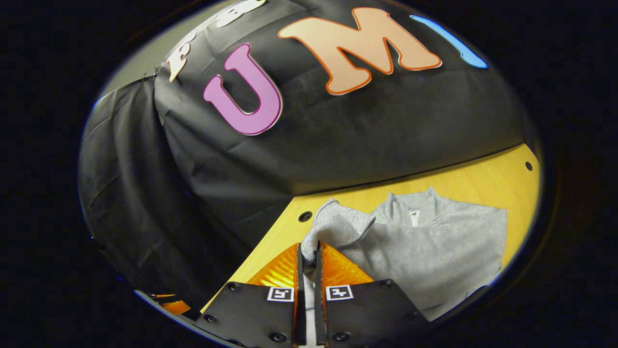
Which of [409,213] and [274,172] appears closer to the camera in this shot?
[409,213]

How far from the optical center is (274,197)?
598 mm

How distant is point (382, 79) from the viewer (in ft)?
0.905

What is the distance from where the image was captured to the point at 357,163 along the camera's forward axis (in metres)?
0.444

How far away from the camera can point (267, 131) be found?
447 mm

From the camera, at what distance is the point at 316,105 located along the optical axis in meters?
0.370

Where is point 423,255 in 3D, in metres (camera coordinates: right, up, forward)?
(0.197, -0.152, 0.181)

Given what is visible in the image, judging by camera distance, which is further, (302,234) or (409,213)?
(302,234)

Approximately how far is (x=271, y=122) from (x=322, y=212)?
0.367 meters

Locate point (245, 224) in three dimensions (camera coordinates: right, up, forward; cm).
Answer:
(-30.9, -25.3, 66.6)

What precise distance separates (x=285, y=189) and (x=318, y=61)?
49.9 cm

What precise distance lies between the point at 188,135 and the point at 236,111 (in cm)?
29.8

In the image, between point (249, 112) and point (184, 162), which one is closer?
point (249, 112)

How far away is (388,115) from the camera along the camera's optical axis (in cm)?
32.9

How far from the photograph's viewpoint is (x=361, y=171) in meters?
0.455

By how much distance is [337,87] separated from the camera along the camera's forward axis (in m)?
0.324

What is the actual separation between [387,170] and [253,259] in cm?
52.8

